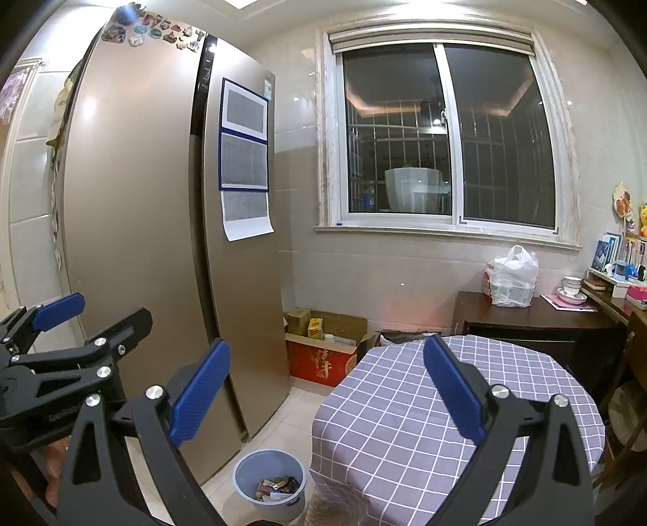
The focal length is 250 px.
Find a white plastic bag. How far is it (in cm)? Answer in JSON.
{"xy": [510, 276], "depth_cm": 88.6}
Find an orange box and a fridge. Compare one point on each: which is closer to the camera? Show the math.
Orange box: pixel (315, 360), depth ≈ 140.2 cm
Fridge: pixel (140, 190), depth ≈ 49.4 cm
Compare the depths: 49.4 < 140.2
Answer: fridge
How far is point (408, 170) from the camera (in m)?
1.345
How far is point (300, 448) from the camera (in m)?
0.956
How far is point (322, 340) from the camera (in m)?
1.447
